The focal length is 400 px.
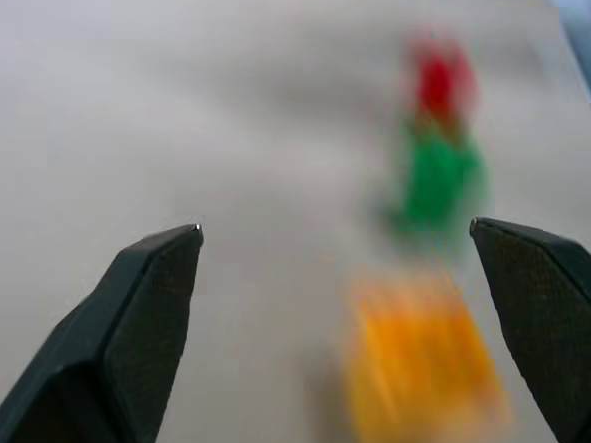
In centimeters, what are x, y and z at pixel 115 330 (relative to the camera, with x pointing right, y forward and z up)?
(-2.7, 6.0, -1.7)

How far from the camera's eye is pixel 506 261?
8.6cm

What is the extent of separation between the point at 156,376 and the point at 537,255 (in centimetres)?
7.5

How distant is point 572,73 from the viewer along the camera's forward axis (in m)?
0.343

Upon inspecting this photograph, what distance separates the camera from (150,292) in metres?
0.071

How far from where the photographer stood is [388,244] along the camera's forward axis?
0.592ft

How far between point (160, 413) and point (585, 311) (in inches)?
2.99

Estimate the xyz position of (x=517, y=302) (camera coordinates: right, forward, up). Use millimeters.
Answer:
(47, 81, -17)

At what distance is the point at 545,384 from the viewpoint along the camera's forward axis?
0.072 m

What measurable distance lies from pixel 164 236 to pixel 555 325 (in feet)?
0.264

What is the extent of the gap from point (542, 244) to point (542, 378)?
25 mm

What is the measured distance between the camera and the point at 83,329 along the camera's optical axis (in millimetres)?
61

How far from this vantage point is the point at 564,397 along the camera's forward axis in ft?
0.221

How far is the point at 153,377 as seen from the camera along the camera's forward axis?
0.231 ft

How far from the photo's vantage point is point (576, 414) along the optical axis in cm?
6.5

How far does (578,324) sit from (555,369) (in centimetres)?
1.1

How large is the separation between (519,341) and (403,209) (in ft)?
0.404

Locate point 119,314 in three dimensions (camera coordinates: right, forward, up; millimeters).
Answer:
(-28, 62, -15)
